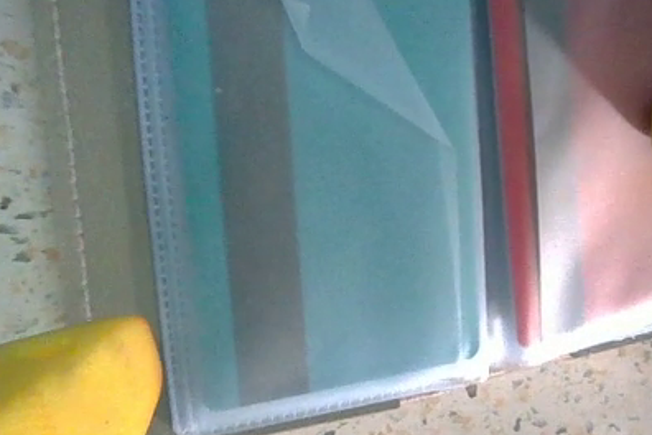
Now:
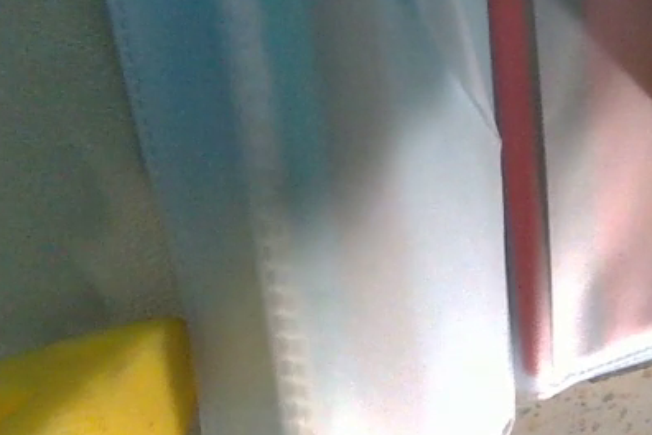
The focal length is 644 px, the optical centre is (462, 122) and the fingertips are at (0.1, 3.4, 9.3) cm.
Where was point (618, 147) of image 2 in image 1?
[595, 157]
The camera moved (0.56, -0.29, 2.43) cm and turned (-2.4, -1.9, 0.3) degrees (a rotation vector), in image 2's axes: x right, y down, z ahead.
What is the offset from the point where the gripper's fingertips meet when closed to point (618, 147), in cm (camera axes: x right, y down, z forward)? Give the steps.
Match in image 1: (595, 157)
Lens distortion: small
Without the rotation = (595, 157) rotated by (2.4, 1.9, -0.3) degrees = (617, 129)
Disparity in y = 129 − 147 = -18 px
Pixels from centre = 129 − 122 = 7 px
Depth = (focal length × move down − pixels from centre × move ahead) ÷ disparity = (644 × (-0.29) − 7 × 2.43) ÷ (-18) = (-186.76 − 17.01) ÷ (-18) = -203.77 ÷ (-18) = 11.3 cm
Right of the camera = (x − centre x) × depth ÷ focal length = (618 − 462) × 11.3 ÷ 644 = 2.7 cm
Down from the camera = (y − centre y) × depth ÷ focal length = (147 − 122) × 11.3 ÷ 644 = 0.4 cm
Offset = (right, down, depth) − fingertips = (2.7, 0.4, 11.3) − (0.1, 3.4, 9.3) = (2.6, -3.0, 2.0) cm
Between the fingers? no
